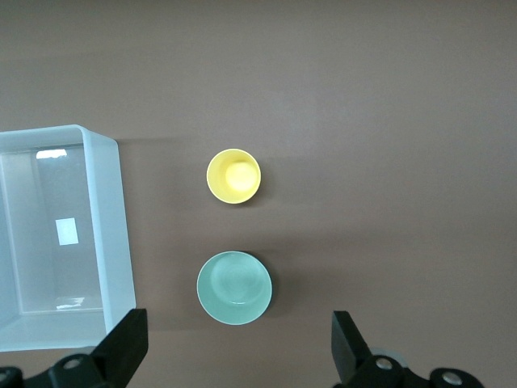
Distance from the fingertips to the mint-green bowl seen at (234, 280): 15.2 inches.
The lateral and vertical move bringing the gripper in line with the yellow cup seen at (234, 170) is 1.3 inches to the left and 3.0 inches up.
To be level with the yellow cup seen at (234, 170), the gripper must still advance 14.1 inches.
